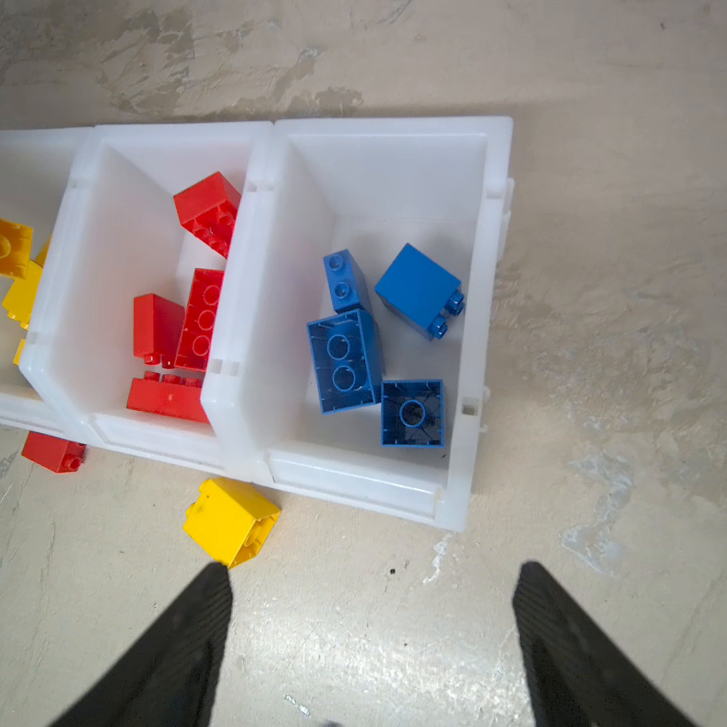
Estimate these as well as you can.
In the camera's view, which way would the yellow lego @ (232, 516) need to slide to line up with the blue studded plastic brick @ (409, 400): left or right?
right
If you trim the photo inward from its left edge, which gets cut off first, the blue studded plastic brick @ (409, 400) or the yellow lego @ (232, 516)?
the yellow lego
